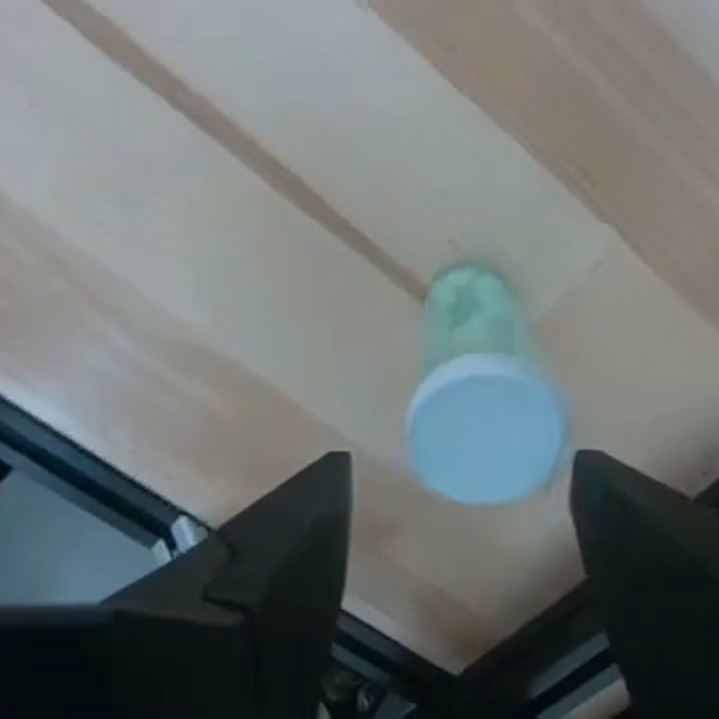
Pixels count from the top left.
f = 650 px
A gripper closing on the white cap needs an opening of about 2.4 cm.
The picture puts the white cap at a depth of 9.7 cm.
